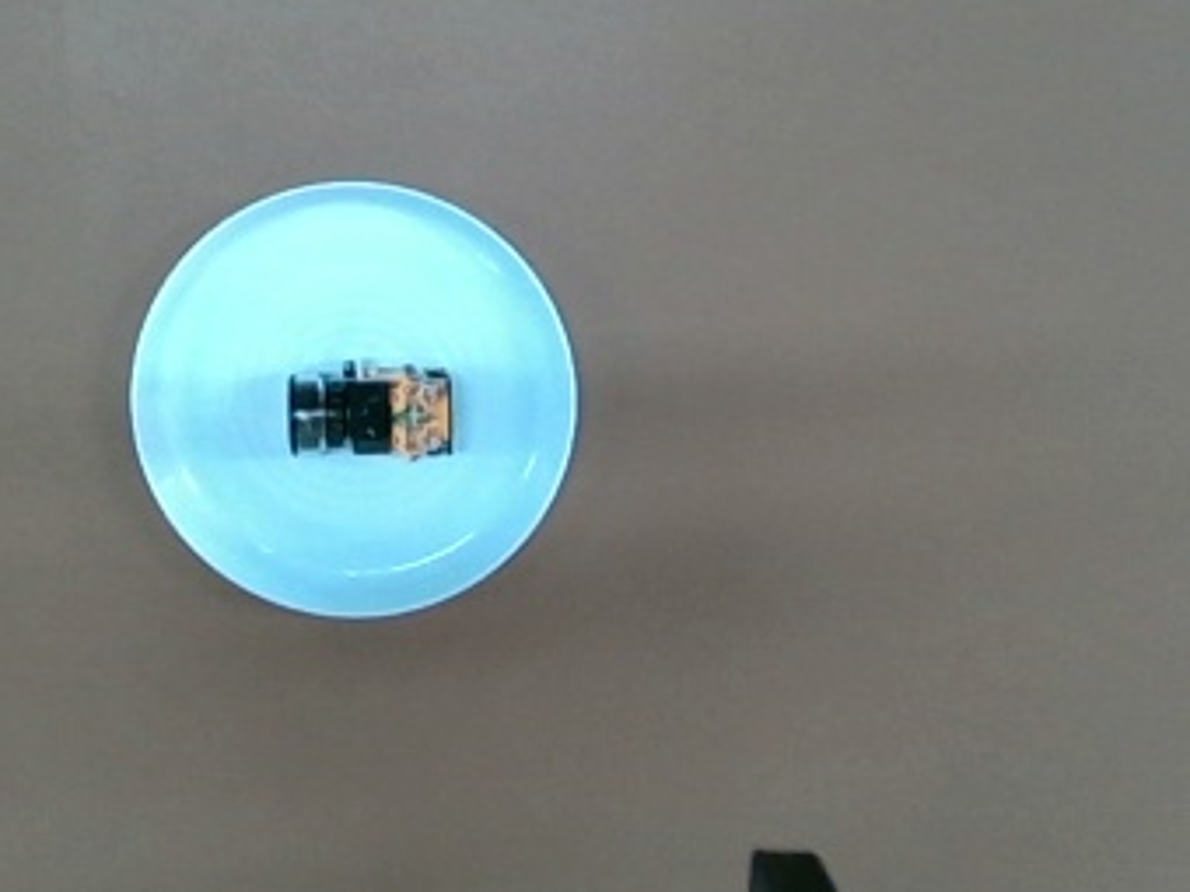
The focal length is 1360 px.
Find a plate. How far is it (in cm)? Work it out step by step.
Location: (267, 508)
Opposite edges: (131, 400), (575, 400)
Apparent size = 575 − 131 = 444 px
True size ≈ 18.6 cm
Distance from the camera = focal length × true size ÷ apparent size = 1360 × 18.6 ÷ 444 = 57.0 cm
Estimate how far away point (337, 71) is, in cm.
56.0
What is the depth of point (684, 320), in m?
0.582
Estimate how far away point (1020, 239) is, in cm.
57.8
